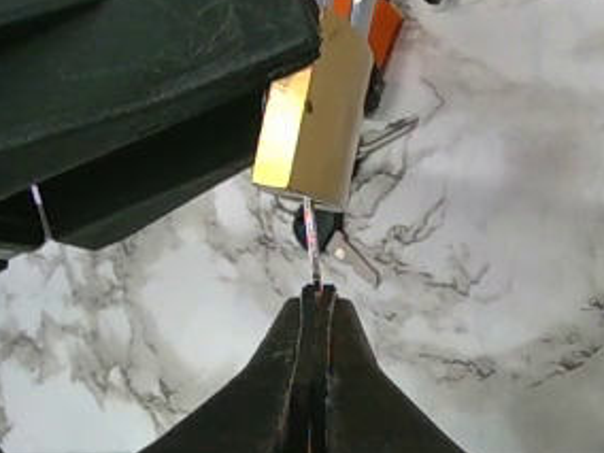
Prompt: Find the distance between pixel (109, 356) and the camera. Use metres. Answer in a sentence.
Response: In this image, the depth of pixel (109, 356) is roughly 0.444 meters.

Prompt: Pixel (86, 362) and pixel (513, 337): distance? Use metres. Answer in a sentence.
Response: Measured in 3D, the distance from pixel (86, 362) to pixel (513, 337) is 0.290 meters.

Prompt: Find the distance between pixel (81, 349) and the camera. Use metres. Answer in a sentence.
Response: The picture puts pixel (81, 349) at a depth of 0.474 meters.

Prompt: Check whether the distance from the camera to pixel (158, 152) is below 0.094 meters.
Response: no

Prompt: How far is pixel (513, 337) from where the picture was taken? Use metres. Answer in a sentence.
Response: From where the picture was taken, pixel (513, 337) is about 0.241 meters away.

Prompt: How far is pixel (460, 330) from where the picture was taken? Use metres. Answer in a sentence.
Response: Pixel (460, 330) appears at a camera distance of 0.259 meters.

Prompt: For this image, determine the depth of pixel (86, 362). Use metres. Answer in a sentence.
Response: Pixel (86, 362) sits 0.465 meters from the camera.

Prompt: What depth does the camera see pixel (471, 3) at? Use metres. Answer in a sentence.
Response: From the viewpoint of this photo, pixel (471, 3) is 0.287 meters away.

